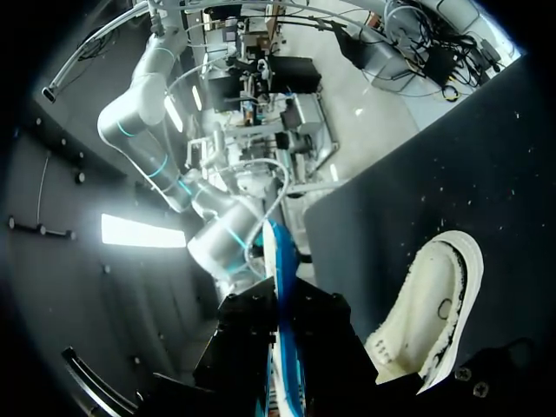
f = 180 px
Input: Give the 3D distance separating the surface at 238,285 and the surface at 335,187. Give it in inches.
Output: Around 51.8 in
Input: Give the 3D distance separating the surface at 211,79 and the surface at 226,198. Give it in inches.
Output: Around 72.2 in
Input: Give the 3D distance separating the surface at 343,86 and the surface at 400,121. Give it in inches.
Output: Around 29.5 in
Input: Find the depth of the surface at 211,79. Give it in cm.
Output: Around 144.6 cm
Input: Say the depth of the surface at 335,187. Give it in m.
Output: Around 1.465 m
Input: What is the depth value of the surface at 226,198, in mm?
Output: Around 405 mm
